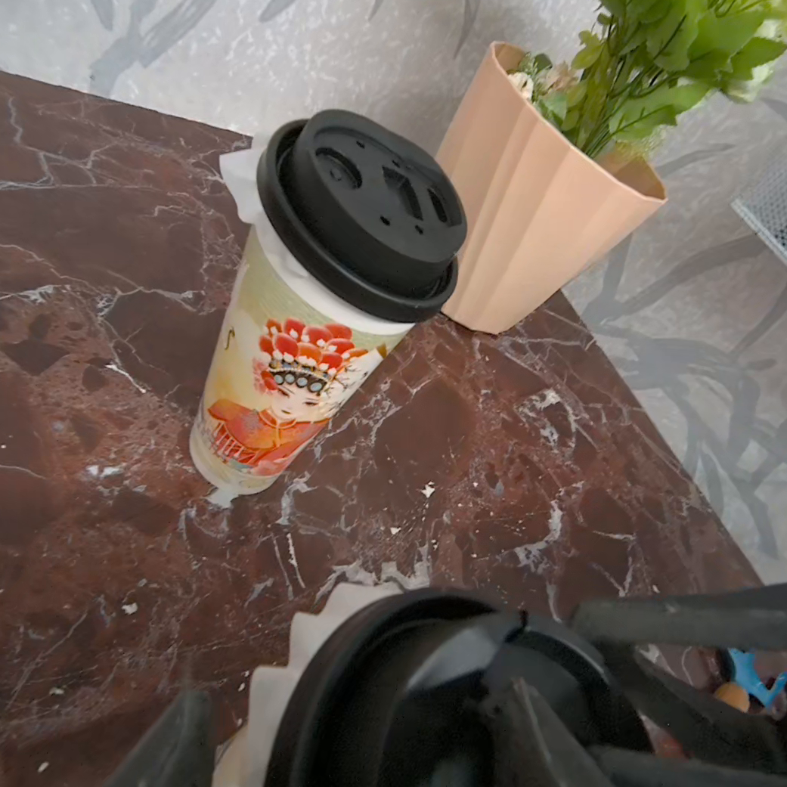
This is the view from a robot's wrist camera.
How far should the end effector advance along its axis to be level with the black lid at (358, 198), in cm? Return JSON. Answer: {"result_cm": 13.2}
